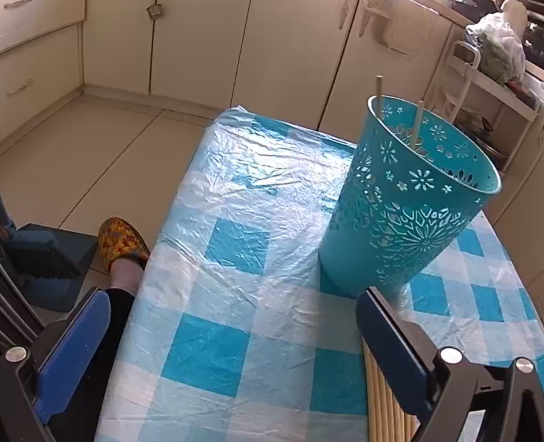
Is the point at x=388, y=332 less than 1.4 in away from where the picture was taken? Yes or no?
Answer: no
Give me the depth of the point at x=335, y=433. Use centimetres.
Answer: 18.5 cm
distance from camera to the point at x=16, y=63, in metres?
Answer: 0.673 m
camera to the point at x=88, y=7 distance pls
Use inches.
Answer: 34.2 in
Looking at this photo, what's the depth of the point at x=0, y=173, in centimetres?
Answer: 75.3 cm
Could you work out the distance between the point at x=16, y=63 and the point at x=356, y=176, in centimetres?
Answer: 115.2 cm
